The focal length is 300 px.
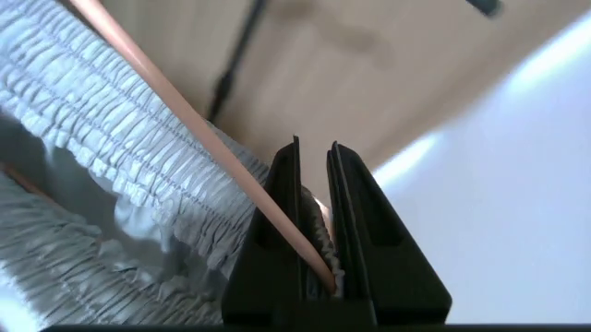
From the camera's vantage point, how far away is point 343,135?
1.19 meters

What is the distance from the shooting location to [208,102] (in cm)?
95.2
